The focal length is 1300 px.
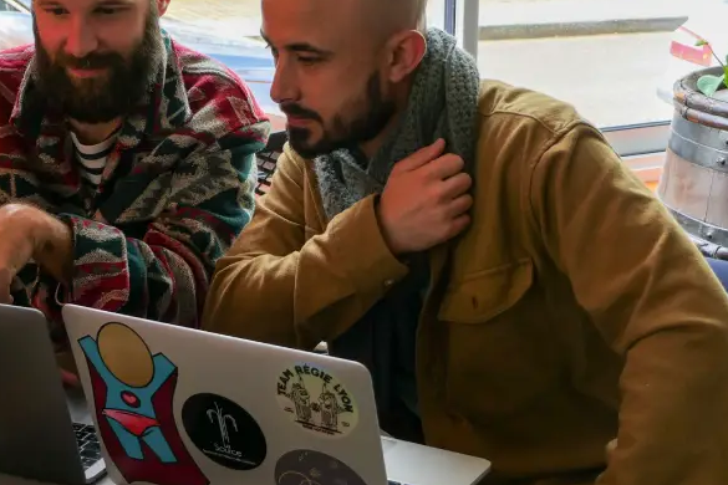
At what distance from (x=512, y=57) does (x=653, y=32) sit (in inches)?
17.3

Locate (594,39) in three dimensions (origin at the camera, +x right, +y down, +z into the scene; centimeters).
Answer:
(57, -50, 320)

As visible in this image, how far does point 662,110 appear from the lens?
3350 mm

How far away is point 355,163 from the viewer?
5.26 feet

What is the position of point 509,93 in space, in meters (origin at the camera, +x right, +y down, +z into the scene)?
(0.17, -0.18, 1.55)

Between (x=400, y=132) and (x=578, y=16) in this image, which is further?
(x=578, y=16)

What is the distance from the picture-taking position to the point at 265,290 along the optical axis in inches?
61.7

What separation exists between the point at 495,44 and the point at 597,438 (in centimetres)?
166

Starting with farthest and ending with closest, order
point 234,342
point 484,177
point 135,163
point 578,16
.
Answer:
1. point 578,16
2. point 135,163
3. point 484,177
4. point 234,342

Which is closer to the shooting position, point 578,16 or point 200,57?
point 200,57

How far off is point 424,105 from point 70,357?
0.53m

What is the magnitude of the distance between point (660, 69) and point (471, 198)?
2.00 metres

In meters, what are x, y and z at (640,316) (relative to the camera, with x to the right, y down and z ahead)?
(0.28, 0.08, 1.33)

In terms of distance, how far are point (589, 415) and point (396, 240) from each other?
0.32 meters

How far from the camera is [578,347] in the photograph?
1.51 metres

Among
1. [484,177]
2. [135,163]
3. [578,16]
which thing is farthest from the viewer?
[578,16]

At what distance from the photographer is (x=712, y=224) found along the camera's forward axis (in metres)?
2.43

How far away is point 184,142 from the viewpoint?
1.76m

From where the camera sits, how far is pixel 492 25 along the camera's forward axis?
302 cm

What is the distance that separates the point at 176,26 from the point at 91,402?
1.57m

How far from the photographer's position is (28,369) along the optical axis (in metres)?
1.24

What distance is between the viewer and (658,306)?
1324 millimetres

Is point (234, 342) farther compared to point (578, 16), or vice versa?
point (578, 16)
